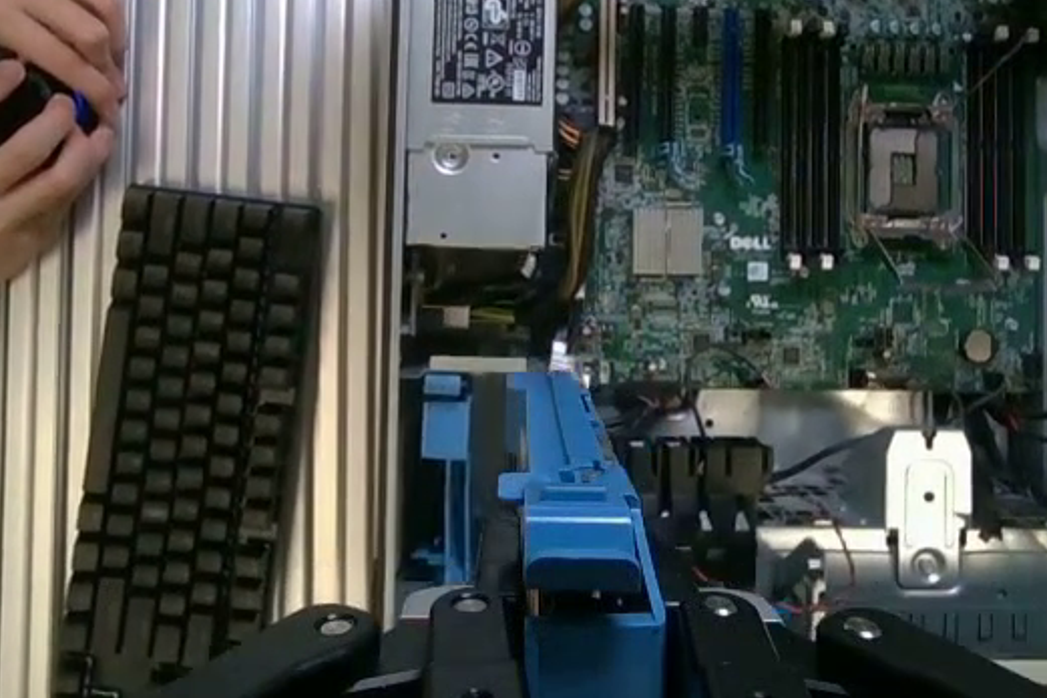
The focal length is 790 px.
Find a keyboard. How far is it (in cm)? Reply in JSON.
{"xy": [214, 308], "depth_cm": 48.3}
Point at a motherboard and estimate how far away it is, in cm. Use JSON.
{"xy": [816, 206], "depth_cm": 50.8}
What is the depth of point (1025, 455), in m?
0.510
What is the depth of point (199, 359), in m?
0.480
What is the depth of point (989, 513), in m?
0.434
